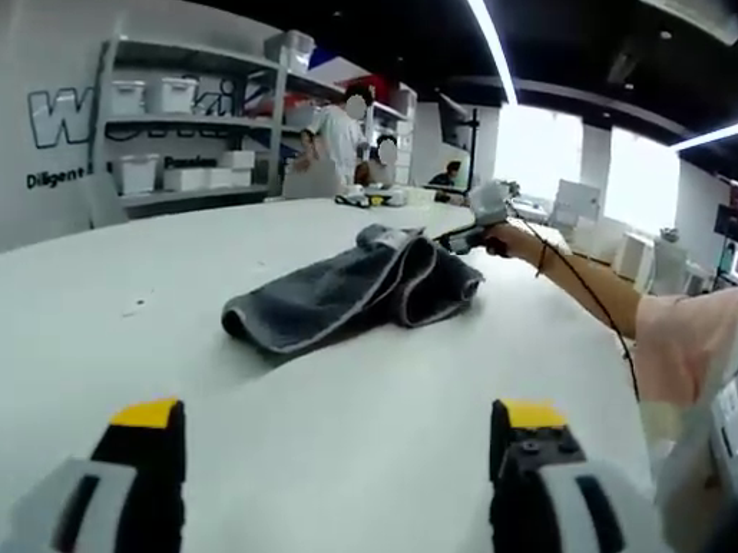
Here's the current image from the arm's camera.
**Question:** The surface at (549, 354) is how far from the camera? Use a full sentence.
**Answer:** Judging by eye, the surface at (549, 354) is 33 cm from the camera.

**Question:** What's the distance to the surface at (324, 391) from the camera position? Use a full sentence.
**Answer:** From the lens, the surface at (324, 391) is about 25 cm away.

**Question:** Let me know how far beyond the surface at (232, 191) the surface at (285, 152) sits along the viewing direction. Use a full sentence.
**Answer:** From the viewpoint, the surface at (285, 152) is farther than the surface at (232, 191) by approximately 108 cm.

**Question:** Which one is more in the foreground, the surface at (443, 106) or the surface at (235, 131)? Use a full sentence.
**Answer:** Comparing the surface at (443, 106) with the surface at (235, 131), the nearer to the camera is the surface at (443, 106).

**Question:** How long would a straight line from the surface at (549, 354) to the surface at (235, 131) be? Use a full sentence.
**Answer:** A string stretched from the surface at (549, 354) to the surface at (235, 131) would measure 306 cm.

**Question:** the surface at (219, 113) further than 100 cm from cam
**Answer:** Yes.

